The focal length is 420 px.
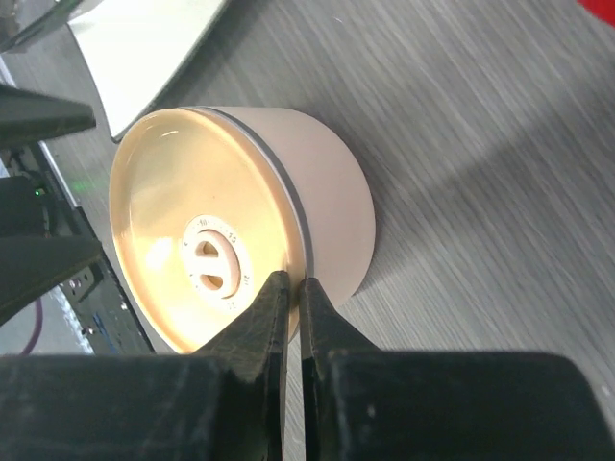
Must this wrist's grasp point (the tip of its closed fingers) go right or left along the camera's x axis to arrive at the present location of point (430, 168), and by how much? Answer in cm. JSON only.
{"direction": "right", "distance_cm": 5.8}

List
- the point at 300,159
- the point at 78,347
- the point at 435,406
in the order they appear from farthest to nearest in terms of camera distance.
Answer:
1. the point at 78,347
2. the point at 300,159
3. the point at 435,406

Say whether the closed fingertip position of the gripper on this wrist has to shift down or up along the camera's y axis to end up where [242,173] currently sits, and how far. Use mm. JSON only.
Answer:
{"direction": "up", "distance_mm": 40}

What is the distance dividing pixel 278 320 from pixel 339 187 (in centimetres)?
8.3

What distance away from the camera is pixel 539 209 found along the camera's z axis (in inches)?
6.25

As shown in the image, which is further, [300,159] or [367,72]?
[367,72]

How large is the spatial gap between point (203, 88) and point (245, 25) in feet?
0.157

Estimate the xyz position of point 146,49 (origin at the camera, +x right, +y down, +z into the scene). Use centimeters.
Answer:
(-9.5, -10.7, 24.4)

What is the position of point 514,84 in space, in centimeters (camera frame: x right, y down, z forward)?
(7.6, -5.4, 15.4)

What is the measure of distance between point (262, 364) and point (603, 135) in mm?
141

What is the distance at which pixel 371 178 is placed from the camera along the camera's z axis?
0.197 metres

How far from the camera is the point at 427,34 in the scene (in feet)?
0.550

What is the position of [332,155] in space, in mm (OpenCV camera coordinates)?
(10, -32, 178)

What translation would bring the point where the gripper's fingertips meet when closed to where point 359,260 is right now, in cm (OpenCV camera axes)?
(2.8, -0.6, 3.6)

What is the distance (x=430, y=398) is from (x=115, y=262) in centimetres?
37.8

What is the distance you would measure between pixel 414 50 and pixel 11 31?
30.1 centimetres

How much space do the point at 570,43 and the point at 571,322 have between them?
0.334 ft

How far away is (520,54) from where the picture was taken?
0.150m

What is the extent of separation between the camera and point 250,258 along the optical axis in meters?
0.158

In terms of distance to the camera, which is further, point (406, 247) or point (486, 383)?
point (406, 247)

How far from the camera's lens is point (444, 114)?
17.1cm

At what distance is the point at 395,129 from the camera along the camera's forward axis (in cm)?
18.5

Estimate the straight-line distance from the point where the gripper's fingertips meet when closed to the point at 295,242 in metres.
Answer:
0.017

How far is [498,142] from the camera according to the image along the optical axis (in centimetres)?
16.2

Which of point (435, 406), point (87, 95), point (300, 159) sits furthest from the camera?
point (87, 95)

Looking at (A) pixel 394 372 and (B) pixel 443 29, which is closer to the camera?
(A) pixel 394 372

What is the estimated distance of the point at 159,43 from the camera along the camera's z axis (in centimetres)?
23.7
